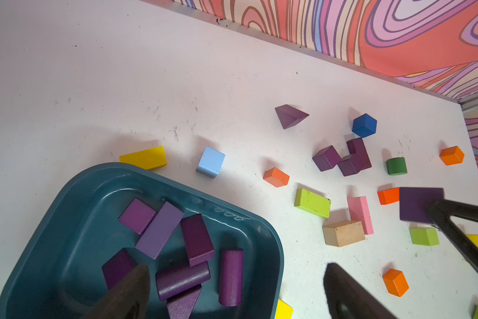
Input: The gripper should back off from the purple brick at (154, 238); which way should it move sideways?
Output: right
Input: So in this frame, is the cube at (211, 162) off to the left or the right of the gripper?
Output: left
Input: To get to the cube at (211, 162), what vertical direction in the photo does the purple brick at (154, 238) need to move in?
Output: up
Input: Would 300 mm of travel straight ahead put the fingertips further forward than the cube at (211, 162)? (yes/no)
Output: yes
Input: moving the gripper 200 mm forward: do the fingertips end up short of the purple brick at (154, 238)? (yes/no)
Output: no
